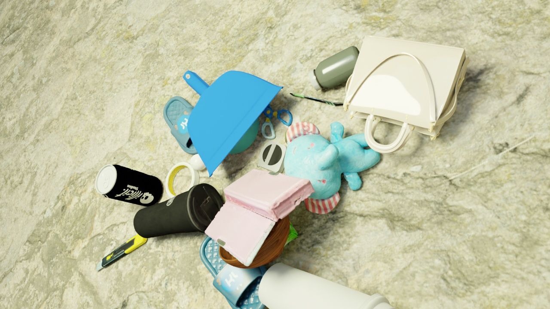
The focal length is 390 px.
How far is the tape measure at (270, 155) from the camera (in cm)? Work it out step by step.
Opposite edges: (273, 141), (269, 170)
Actual size across the line of sight ≈ 6.4 cm
Size in the image = √((273 - 269)² + (170 - 141)²) = 29 px
Depth = focal length × actual size / size in the image = 390 × 6.4 / 29 = 86.1 cm
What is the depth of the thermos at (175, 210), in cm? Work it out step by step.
Opposite edges: (138, 234), (222, 198)
Actual size across the line of sight ≈ 20.6 cm
Size in the image = √((222 - 138)² + (234 - 198)²) = 91 px
Depth = focal length × actual size / size in the image = 390 × 20.6 / 91 = 88.3 cm
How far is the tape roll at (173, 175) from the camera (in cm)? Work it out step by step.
Opposite edges: (164, 188), (198, 171)
Actual size across the line of sight ≈ 9.1 cm
Size in the image = √((198 - 164)² + (188 - 171)²) = 38 px
Depth = focal length × actual size / size in the image = 390 × 9.1 / 38 = 93.4 cm
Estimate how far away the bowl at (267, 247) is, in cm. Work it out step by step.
Opposite edges: (219, 255), (289, 223)
Actual size across the line of sight ≈ 14.3 cm
Size in the image = √((289 - 219)² + (255 - 223)²) = 77 px
Depth = focal length × actual size / size in the image = 390 × 14.3 / 77 = 72.4 cm
